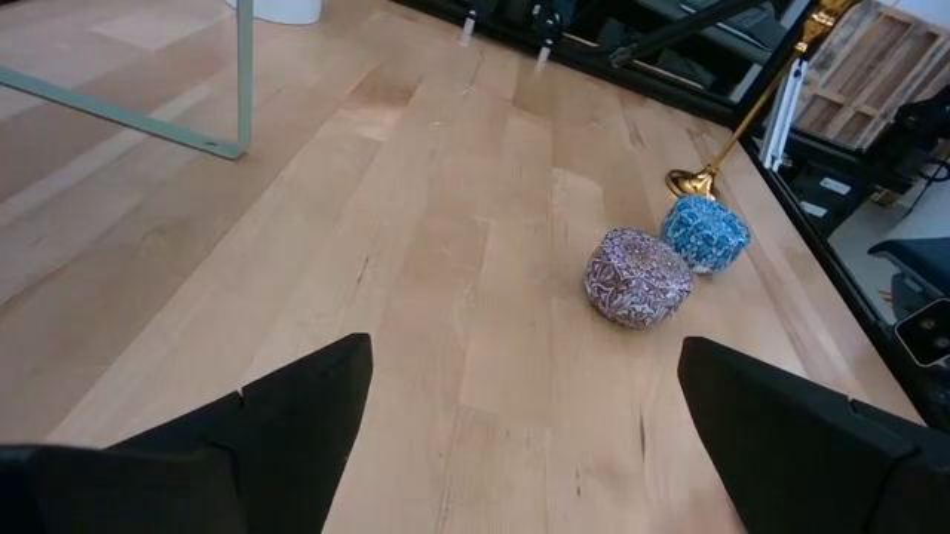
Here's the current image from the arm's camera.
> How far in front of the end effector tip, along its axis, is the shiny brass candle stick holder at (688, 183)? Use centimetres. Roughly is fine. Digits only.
40
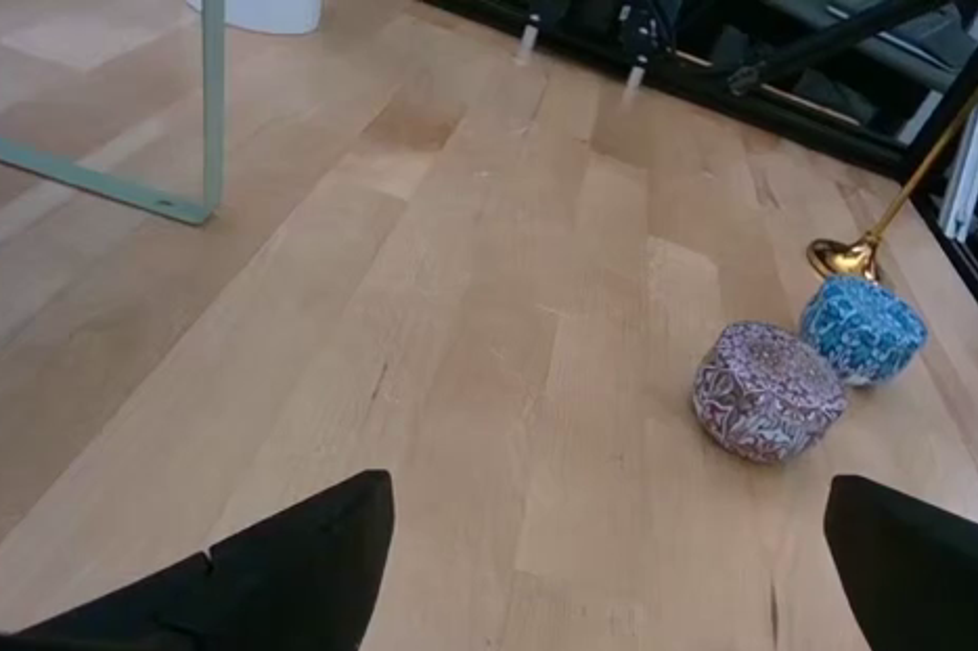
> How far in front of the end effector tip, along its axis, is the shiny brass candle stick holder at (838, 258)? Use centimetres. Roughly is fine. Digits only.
40
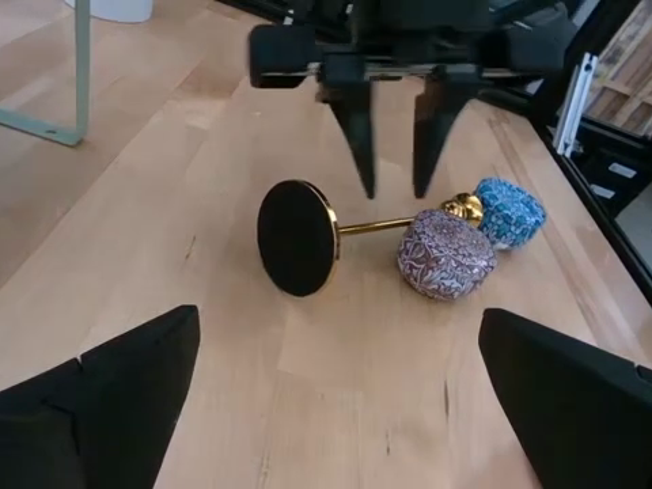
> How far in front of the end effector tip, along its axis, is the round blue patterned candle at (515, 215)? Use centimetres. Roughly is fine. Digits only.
26
